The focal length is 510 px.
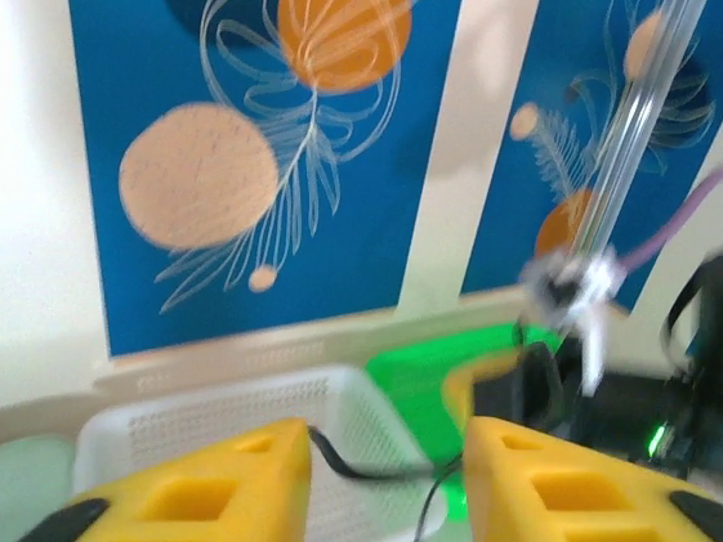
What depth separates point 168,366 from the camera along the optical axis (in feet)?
2.215

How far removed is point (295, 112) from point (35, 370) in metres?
0.421

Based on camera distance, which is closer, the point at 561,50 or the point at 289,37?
the point at 289,37

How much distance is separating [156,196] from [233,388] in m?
0.256

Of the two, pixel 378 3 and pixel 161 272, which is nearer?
pixel 378 3

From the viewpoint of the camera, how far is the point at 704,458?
0.844 ft

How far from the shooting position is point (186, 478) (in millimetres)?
72

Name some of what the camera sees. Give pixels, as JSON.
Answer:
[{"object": "black cable", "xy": [365, 475]}]

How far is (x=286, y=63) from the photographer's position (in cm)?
54.4

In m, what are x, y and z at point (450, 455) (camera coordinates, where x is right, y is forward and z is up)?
(0.127, 0.727, -0.263)

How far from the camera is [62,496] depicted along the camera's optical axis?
0.507 m

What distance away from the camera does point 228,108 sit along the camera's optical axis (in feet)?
1.777

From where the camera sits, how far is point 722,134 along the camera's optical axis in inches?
28.75

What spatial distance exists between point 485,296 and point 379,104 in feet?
1.419

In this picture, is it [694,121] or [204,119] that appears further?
[694,121]

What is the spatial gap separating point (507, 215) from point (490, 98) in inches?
8.31

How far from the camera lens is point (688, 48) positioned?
75.3cm

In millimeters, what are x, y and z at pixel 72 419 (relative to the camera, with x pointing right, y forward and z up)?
(-362, 649, -186)
